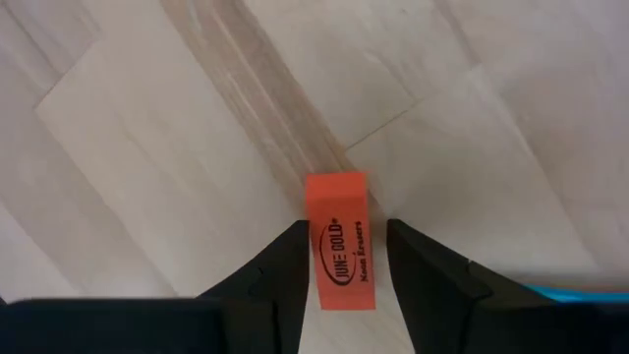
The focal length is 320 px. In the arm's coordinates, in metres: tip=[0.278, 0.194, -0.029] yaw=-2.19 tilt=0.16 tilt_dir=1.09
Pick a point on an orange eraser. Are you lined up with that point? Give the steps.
Orange eraser: at (338, 241)
Where the gripper would land: (346, 232)
Error right in the image ~ -0.002 m
Error up in the image ~ 0.006 m (measured in the arm's xy plane; from this camera angle, the point appears below the landing spot)
Image right, in the arm's axes = (cos(yaw), sin(yaw)) = (cos(-2.19), sin(-2.19)) = (-0.580, -0.814)
Image up, in the arm's axes = (-sin(yaw), cos(yaw)) = (0.814, -0.580)
Move = error right * image right + error up * image up = -0.002 * (-0.580, -0.814) + 0.006 * (0.814, -0.580) = (0.006, -0.002) m
Target = tip + move = (0.278, 0.194) + (0.006, -0.002) = (0.284, 0.192) m
Distance to move = sqrt(0.006**2 + (-0.002)**2) = 0.006 m
Lined up (within 0.02 m)? 0.006 < 0.02, so yes
